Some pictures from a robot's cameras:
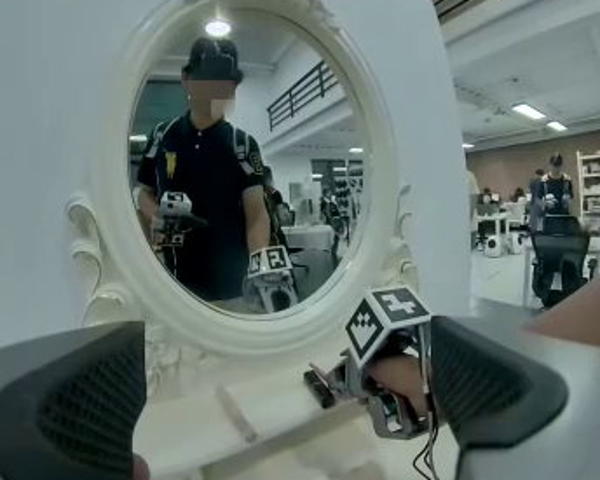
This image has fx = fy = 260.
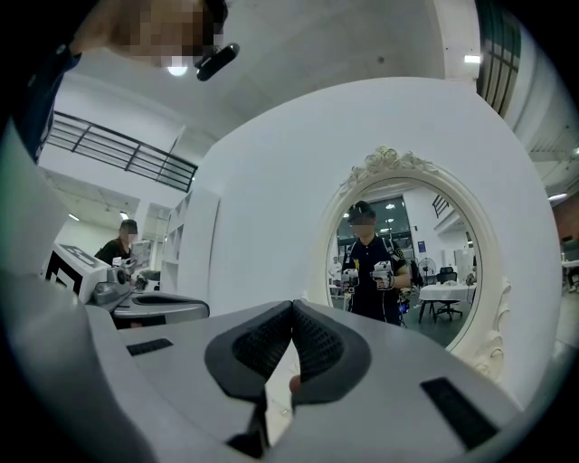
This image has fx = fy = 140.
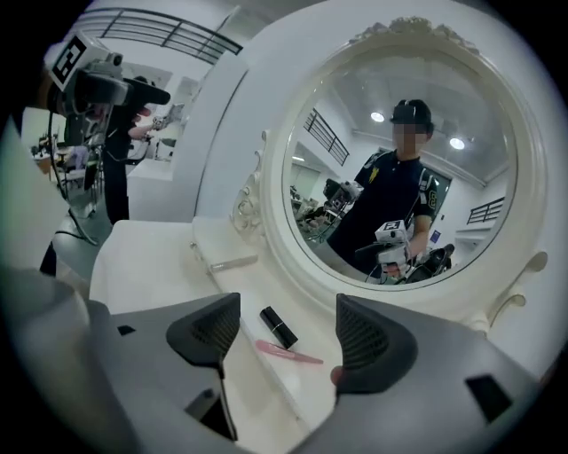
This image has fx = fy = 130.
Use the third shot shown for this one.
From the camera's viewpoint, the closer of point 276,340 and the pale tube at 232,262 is point 276,340.
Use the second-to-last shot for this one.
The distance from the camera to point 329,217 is 454 millimetres.
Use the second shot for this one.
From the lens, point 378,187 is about 389 millimetres away.
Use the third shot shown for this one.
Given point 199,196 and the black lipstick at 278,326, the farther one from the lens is point 199,196.
